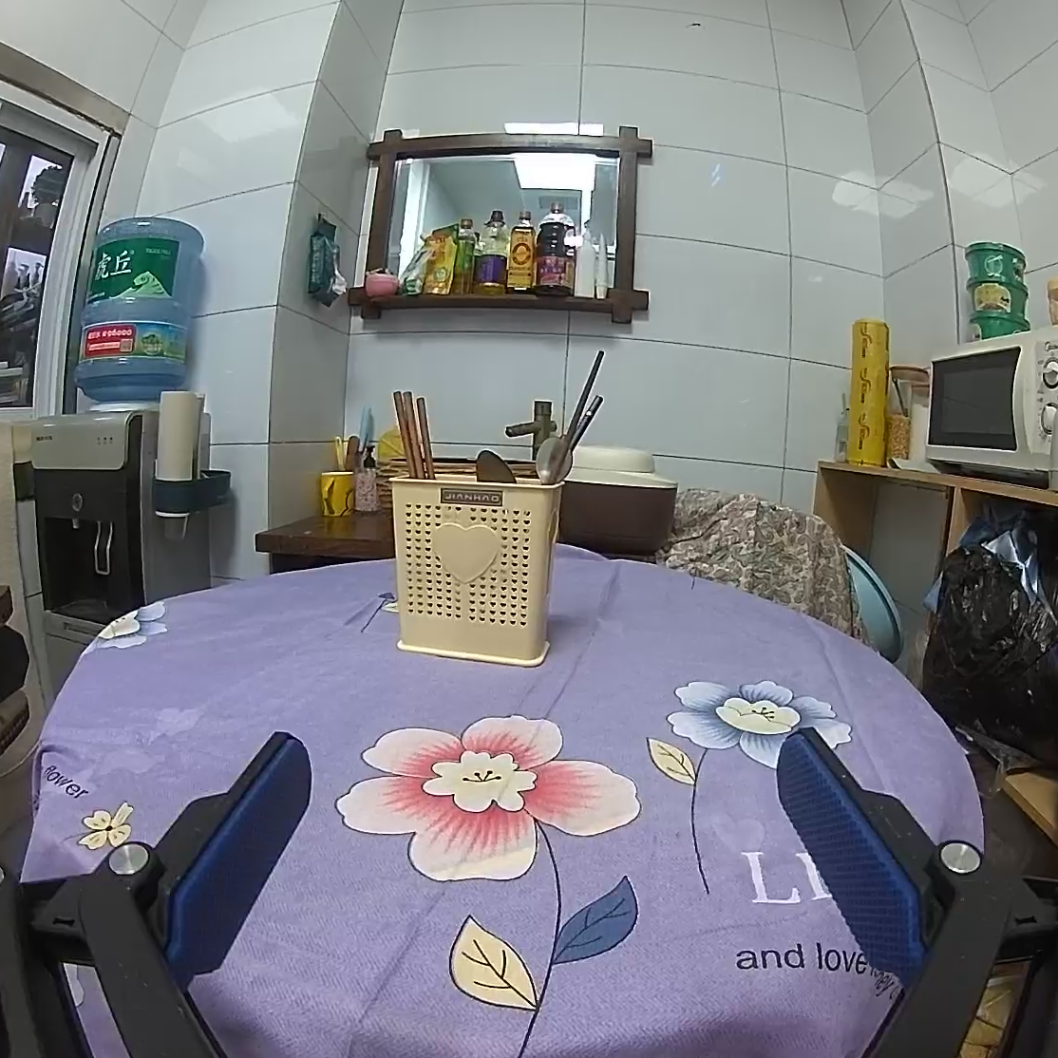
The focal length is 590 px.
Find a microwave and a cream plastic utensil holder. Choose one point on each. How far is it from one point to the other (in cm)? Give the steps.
Microwave: at (998, 393), depth ≈ 78.2 cm
Cream plastic utensil holder: at (471, 543), depth ≈ 48.3 cm
Difference across the image ≈ 92.7 cm
Depth difference = 78.2 - 48.3 = 29.9 cm
Straight-line distance = √(difference across the image² + depth difference²) = √(92.7² + 29.9²) = 97.4 cm
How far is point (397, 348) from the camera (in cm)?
145.5
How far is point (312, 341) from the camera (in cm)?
124.4
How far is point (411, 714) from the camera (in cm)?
39.9
